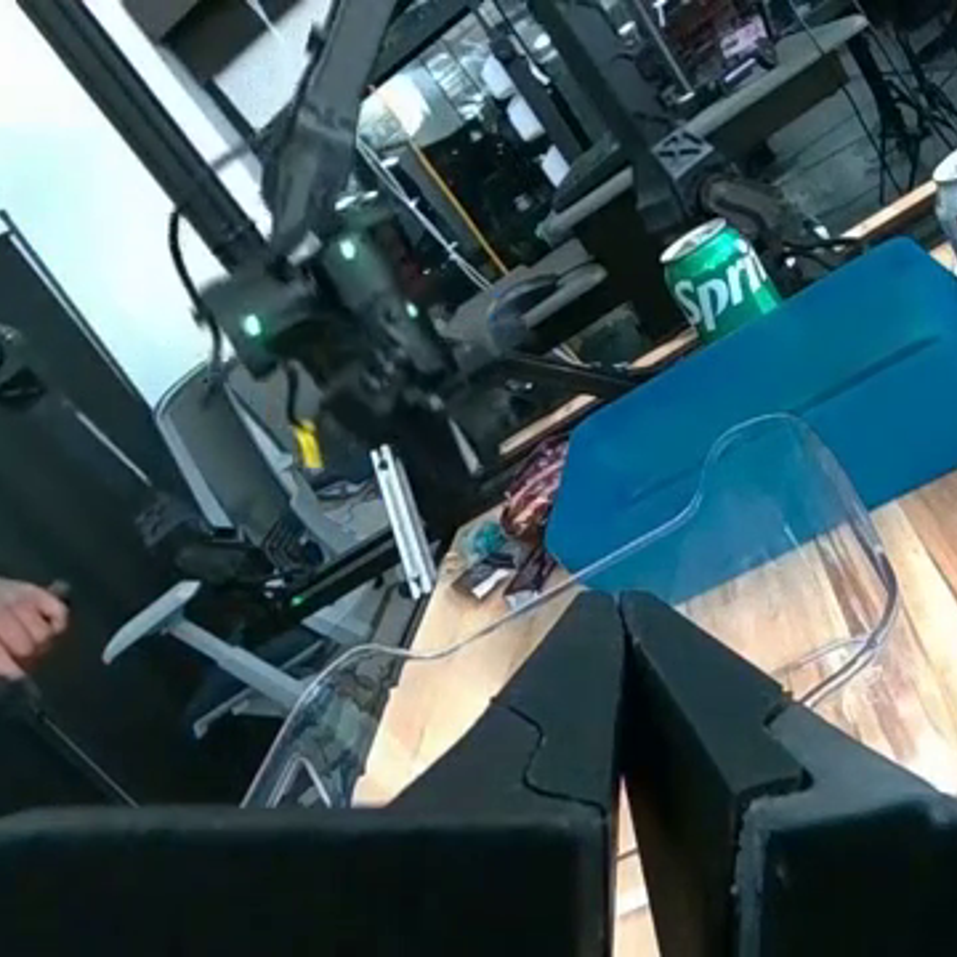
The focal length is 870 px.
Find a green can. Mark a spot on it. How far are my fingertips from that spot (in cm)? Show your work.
Where the fingertips would meet: at (629, 626), depth ≈ 10.9 cm
Green can: at (724, 293), depth ≈ 61.3 cm
Ahead = object depth − fingertip depth = 61.3 − 10.9 = 50.4 cm
Right of the fingertips ≈ 11.6 cm
Down from the fingertips ≈ -15.0 cm
Straight-line distance = √(ahead² + right² + down²) = √(50.4² + 11.6² + (-15.0)²) = 53.8 cm
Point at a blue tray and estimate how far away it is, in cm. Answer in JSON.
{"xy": [889, 394], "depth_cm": 40.6}
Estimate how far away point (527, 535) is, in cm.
68.9
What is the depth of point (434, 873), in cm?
3.5
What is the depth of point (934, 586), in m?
0.367
